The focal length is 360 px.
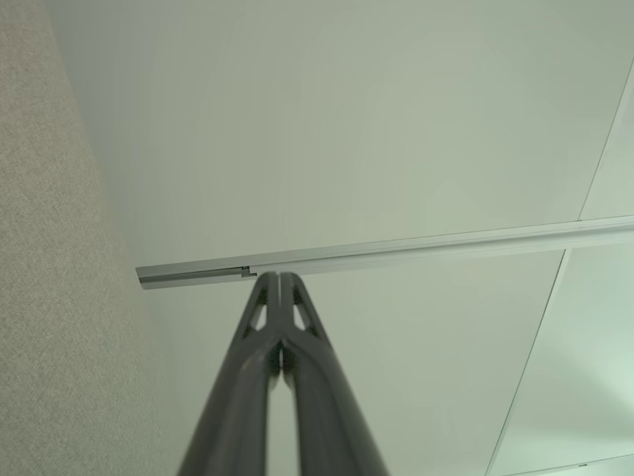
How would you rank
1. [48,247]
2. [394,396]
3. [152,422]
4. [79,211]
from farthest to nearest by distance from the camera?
[394,396] > [152,422] > [79,211] > [48,247]

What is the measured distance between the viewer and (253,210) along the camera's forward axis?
723 millimetres

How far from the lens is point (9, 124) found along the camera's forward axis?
0.219 meters

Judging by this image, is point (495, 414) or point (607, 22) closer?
point (607, 22)

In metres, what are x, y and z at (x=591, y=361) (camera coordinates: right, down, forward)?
(0.884, 0.396, 1.165)

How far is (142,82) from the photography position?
0.581m

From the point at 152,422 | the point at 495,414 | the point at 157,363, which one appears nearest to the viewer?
the point at 152,422

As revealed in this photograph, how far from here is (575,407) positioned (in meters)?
1.278

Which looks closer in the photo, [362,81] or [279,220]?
[362,81]

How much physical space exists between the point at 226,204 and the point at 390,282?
17.15 inches

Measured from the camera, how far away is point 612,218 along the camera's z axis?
2.970 ft

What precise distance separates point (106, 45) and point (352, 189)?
50.0cm

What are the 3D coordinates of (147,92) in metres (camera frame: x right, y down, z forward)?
(-0.287, -0.248, 0.589)

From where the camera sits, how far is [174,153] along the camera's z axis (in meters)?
0.642

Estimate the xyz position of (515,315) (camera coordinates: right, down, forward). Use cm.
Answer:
(54.8, 21.3, 100.8)

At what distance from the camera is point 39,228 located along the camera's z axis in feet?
0.771

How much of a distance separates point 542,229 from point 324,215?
534 mm

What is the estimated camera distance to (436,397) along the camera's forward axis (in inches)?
43.61

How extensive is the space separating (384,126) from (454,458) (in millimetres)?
1204

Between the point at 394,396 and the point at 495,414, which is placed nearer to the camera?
the point at 394,396

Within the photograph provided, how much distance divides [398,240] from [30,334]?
0.720 meters

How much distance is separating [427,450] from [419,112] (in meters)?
1.120

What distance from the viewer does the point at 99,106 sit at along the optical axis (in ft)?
1.908
